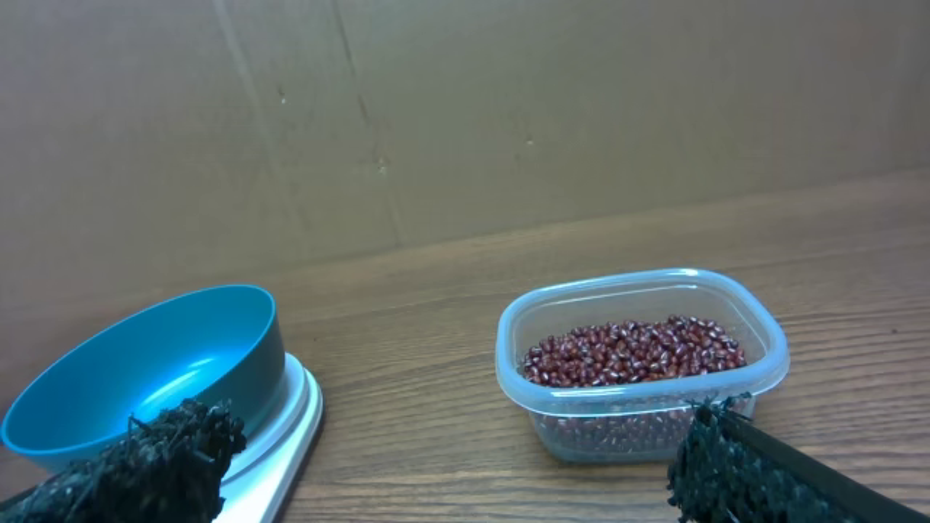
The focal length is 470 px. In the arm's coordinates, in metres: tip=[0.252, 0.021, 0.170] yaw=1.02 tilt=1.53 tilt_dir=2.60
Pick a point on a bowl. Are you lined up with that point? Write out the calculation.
Bowl: pixel (618, 423)
Where the gripper would land if it went straight down: below the image
Offset right in the image ≈ 0.057 m
Offset up in the image ≈ 0.116 m
Image right, in the arm's axes = (cos(yaw), sin(yaw)) = (cos(1.02), sin(1.02)) = (0.523, 0.852)
Image up, in the arm's axes = (-sin(yaw), cos(yaw)) = (-0.852, 0.523)
Move = offset right × image right + offset up × image up = 0.057 × (0.523, 0.852) + 0.116 × (-0.852, 0.523) = (-0.069, 0.109) m
New position = tip + move = (0.252, 0.021) + (-0.069, 0.109) = (0.183, 0.130) m
Length of the move = √((-0.069)² + 0.109²) = 0.129 m
Lined up (within 0.02 m)? 0.129 ≥ 0.02, so no
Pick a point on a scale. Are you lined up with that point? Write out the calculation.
Scale: pixel (263, 467)
Where the gripper would land if it went straight down: below the image
Offset right in the image ≈ -0.168 m
Offset up in the image ≈ 0.144 m
Image right, in the arm's axes = (cos(yaw), sin(yaw)) = (cos(1.02), sin(1.02)) = (0.523, 0.852)
Image up, in the arm's axes = (-sin(yaw), cos(yaw)) = (-0.852, 0.523)
Move = offset right × image right + offset up × image up = -0.168 × (0.523, 0.852) + 0.144 × (-0.852, 0.523) = (-0.211, -0.068) m
New position = tip + move = (0.252, 0.021) + (-0.211, -0.068) = (0.041, -0.047) m
Length of the move = √((-0.211)² + (-0.068)²) = 0.222 m
Lined up (within 0.02 m)? 0.222 ≥ 0.02, so no
